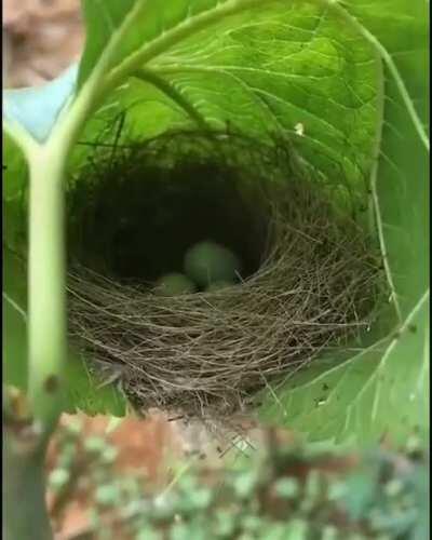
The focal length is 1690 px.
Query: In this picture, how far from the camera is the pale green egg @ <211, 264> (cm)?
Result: approximately 43.0cm
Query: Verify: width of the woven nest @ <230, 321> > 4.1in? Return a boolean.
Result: false
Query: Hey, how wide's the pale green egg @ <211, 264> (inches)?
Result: approximately 0.4in
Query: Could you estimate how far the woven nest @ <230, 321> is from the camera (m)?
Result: approximately 0.402m
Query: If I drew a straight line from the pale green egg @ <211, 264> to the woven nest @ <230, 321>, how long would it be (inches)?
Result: approximately 1.2in
